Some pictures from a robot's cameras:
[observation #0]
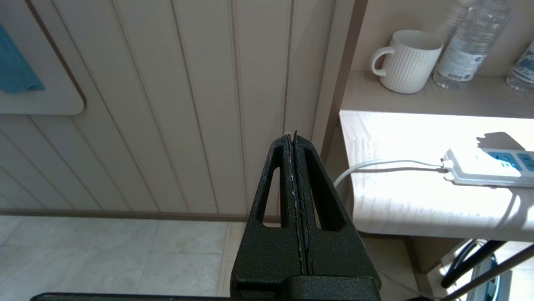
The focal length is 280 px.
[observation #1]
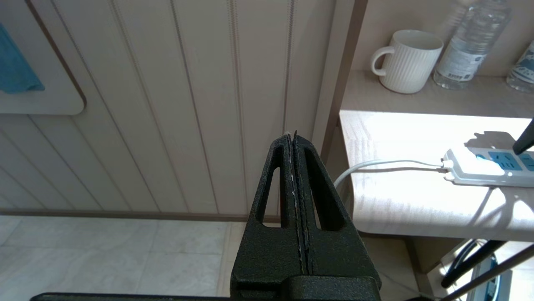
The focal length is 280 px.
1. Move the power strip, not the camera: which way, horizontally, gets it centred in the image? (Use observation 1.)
left
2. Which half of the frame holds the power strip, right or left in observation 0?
right
